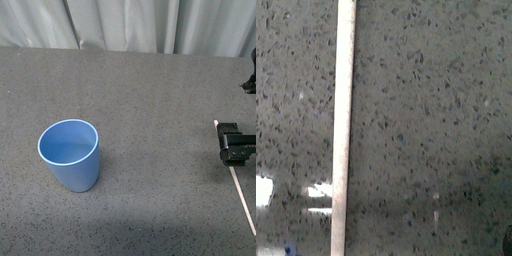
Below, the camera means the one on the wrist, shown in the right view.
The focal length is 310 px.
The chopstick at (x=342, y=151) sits 4.5 centimeters from the gripper's fingertips.
